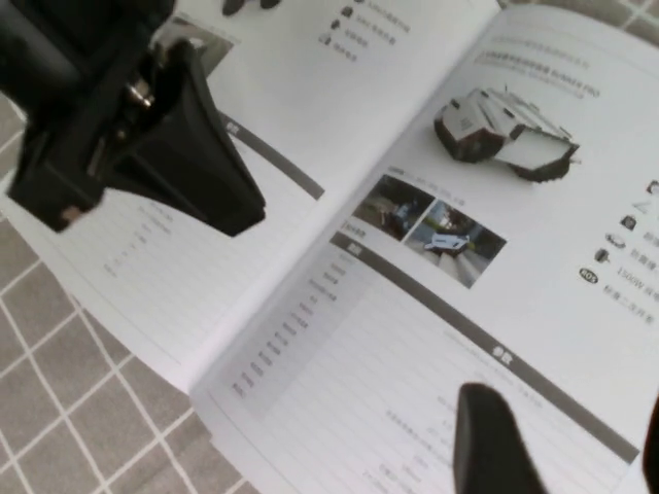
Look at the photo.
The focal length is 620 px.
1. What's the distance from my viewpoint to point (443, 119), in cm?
33.7 cm
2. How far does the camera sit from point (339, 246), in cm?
32.7 cm
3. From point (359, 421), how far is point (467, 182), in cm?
12.7 cm
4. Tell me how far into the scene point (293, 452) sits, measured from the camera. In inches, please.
11.5 in
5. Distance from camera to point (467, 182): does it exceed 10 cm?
yes
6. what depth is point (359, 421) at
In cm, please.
28.6 cm
